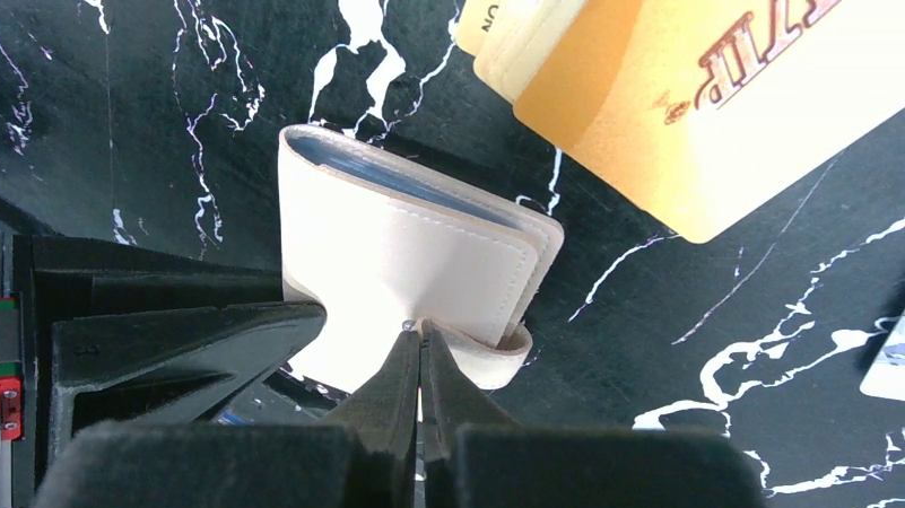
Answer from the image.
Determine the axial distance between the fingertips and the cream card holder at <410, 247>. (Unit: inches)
Roughly 0.5 inches.
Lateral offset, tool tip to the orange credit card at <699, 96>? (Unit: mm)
53 millimeters to the right, more or less.
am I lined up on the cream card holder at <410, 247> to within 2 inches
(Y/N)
Y.
